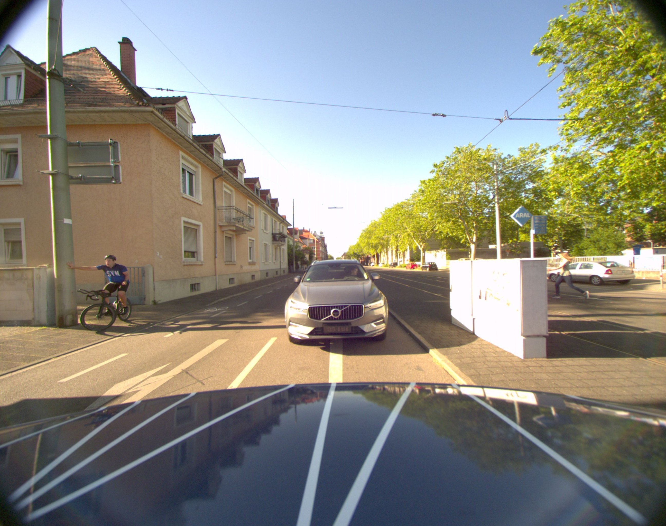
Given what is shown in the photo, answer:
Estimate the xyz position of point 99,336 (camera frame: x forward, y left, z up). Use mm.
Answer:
(5736, 5763, -1736)

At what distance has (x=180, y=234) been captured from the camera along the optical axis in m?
10.9

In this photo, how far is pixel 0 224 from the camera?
9208 mm

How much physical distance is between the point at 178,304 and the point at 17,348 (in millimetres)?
5113

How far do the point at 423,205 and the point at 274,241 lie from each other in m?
17.8

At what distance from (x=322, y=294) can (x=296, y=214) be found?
34.5 m

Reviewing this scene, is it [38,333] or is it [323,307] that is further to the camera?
[38,333]

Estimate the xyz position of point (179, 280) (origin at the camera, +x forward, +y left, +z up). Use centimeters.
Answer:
(1083, 717, -69)

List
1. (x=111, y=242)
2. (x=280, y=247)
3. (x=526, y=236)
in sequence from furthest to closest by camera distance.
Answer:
(x=526, y=236), (x=280, y=247), (x=111, y=242)

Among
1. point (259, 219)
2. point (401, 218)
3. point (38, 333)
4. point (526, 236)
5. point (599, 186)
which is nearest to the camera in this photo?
point (38, 333)

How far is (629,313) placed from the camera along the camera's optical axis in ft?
20.4

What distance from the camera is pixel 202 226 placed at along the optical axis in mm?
12782

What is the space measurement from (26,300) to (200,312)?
4.09m

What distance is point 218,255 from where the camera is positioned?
1442 centimetres

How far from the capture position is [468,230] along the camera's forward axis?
32.1 metres

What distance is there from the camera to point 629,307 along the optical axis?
7.15m

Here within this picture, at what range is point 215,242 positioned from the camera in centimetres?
1384

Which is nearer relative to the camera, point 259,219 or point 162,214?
point 162,214

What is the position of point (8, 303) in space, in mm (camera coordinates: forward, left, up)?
(5804, 8094, -937)

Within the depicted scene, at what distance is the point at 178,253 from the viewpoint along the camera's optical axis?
35.4 ft

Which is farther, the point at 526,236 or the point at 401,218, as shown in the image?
the point at 526,236

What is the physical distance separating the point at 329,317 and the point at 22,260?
45.1 ft

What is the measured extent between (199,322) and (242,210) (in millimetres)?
12982
